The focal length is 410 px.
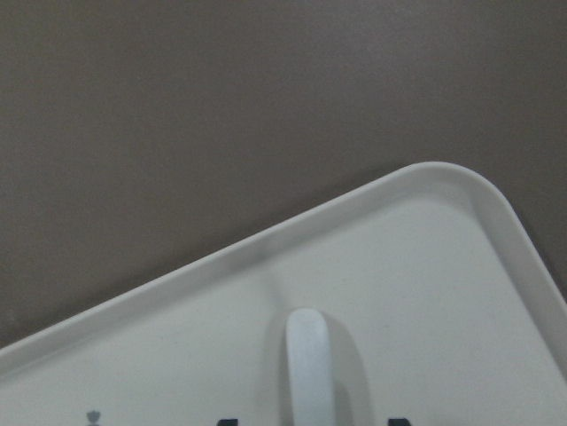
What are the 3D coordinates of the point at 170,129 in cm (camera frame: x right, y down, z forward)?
(-5.3, -4.0, 19.3)

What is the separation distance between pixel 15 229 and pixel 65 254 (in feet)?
0.09

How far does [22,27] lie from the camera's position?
20.3 centimetres

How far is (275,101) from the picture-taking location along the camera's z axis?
19.6 cm

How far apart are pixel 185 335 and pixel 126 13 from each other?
158 millimetres

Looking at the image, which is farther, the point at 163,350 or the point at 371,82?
the point at 371,82

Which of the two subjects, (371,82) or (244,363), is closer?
(244,363)

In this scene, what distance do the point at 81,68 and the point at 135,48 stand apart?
28 millimetres

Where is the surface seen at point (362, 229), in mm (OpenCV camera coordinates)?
(35, 6, 184)

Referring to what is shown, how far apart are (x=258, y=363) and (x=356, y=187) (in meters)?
0.09

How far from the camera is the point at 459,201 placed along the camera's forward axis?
0.609ft

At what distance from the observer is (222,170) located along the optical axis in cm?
19.0

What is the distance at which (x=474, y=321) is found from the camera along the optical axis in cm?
17.6

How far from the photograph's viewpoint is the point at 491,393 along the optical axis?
0.17 m

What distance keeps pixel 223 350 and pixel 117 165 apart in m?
0.10

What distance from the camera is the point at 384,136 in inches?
7.61

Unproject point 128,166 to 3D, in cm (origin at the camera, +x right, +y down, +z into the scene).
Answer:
(-7.2, -2.3, 19.0)

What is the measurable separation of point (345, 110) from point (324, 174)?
0.109 ft

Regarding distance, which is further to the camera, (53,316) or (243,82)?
(243,82)

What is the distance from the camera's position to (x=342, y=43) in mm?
202

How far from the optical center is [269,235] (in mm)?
174
